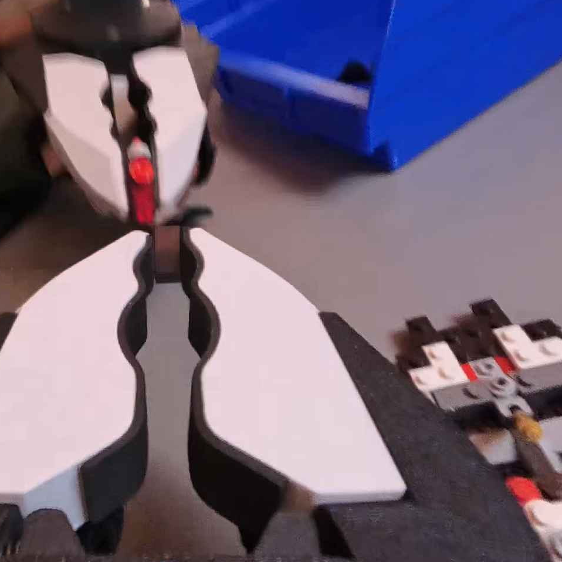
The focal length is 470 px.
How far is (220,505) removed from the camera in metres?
0.075

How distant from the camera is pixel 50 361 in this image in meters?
0.076

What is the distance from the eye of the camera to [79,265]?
0.102m

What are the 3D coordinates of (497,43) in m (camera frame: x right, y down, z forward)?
(0.099, -0.118, 0.263)

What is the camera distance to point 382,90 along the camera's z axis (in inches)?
8.95

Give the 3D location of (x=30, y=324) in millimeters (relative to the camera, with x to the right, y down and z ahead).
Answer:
(-50, 9, 83)

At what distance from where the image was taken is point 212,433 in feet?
0.234

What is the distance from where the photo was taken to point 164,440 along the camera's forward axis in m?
0.192

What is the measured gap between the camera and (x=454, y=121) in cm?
28.3

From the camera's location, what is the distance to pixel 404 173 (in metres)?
0.277

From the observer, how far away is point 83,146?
0.161 meters
